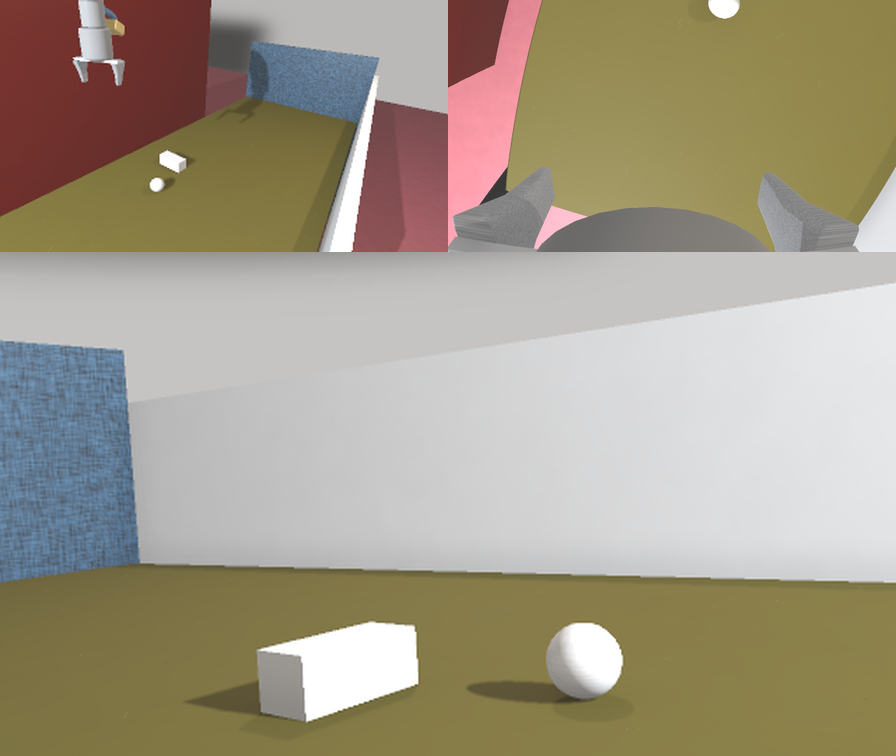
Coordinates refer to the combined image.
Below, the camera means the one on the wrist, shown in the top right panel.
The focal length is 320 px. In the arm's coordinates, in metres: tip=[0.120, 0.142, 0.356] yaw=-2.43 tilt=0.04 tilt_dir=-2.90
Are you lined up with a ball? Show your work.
Ball: pixel (724, 2)
Going straight down, the gripper lands at: (651, 54)
Offset right in the picture ≈ 0.085 m
Offset up in the picture ≈ 0.073 m
Picture right, in the arm's axes = (cos(yaw), sin(yaw)) = (cos(-2.43), sin(-2.43)) = (-0.757, -0.653)
Picture up, in the arm's axes = (-sin(yaw), cos(yaw)) = (0.653, -0.757)
Move = offset right * picture right + offset up * picture up = 0.085 * (-0.757, -0.653) + 0.073 * (0.653, -0.757) = (-0.017, -0.111) m
Target = tip + move = (0.120, 0.142) + (-0.017, -0.111) = (0.103, 0.031) m
Length of the move = sqrt((-0.017)^2 + (-0.111)^2) = 0.112 m
Lined up (within 0.02 m)? 0.112 >= 0.02, so no
